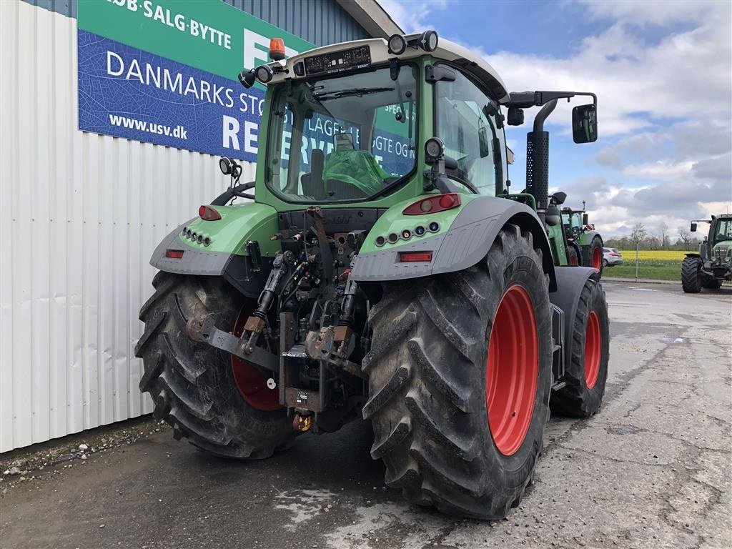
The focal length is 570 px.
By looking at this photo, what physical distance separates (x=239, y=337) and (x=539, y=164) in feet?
9.69

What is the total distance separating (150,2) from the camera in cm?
501

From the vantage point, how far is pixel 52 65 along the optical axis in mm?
4270

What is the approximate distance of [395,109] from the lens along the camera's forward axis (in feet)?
11.8

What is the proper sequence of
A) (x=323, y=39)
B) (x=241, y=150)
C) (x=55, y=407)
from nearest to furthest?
(x=55, y=407)
(x=241, y=150)
(x=323, y=39)

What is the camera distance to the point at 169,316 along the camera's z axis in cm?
354

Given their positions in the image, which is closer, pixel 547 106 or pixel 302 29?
pixel 547 106

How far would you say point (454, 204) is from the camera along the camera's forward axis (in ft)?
9.80

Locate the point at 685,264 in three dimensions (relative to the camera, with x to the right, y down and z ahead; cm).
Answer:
(1110, -36, 1970)

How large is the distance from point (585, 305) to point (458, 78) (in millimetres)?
2266

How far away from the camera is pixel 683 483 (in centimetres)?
361

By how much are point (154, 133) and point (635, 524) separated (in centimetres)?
468

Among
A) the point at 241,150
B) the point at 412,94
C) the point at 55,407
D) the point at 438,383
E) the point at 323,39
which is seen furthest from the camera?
the point at 323,39

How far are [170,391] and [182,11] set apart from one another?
371cm

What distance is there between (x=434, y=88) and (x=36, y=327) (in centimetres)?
332

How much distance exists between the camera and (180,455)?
4.19 metres

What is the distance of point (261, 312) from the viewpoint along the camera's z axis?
3.33m

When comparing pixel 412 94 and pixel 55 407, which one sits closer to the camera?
pixel 412 94

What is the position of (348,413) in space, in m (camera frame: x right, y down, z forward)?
(-0.11, 0.86, 3.50)

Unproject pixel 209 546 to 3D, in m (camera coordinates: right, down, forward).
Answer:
(-0.78, 1.35, 2.83)

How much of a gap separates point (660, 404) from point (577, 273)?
1.71 meters

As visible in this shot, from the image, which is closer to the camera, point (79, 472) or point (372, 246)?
point (372, 246)

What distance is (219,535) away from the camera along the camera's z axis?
9.63 feet
